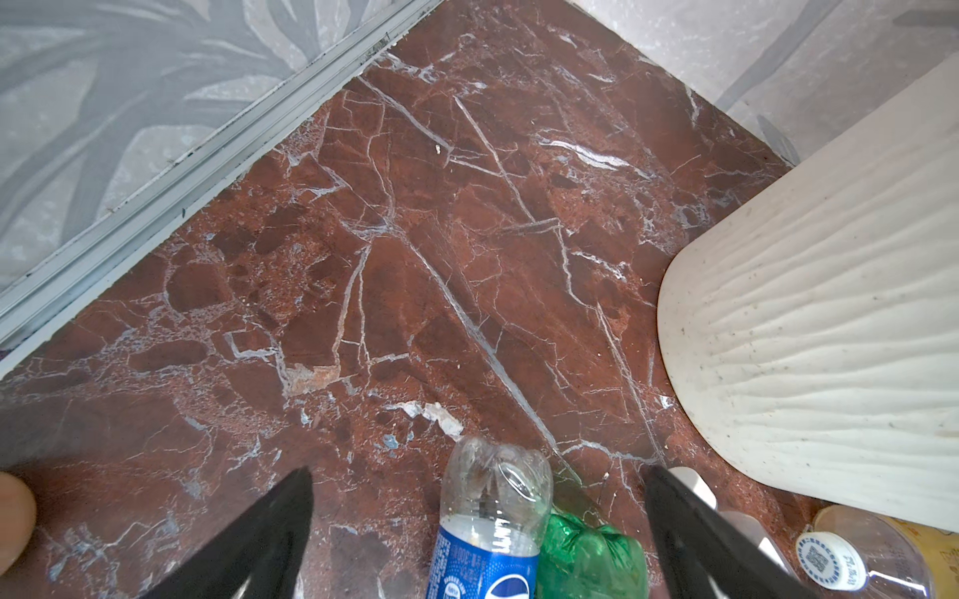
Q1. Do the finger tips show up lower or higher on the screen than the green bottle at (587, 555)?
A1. higher

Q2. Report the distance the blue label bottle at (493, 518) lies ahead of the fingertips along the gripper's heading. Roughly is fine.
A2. 4 cm

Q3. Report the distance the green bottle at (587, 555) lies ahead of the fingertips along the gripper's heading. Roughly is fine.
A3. 4 cm

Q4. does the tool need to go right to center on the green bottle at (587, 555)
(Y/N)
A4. Y

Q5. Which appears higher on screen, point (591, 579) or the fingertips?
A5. the fingertips

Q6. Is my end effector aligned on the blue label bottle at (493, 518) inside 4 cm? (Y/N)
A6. N

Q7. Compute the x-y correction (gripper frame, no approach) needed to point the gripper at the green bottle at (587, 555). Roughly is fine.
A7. 6 cm right and 11 cm down

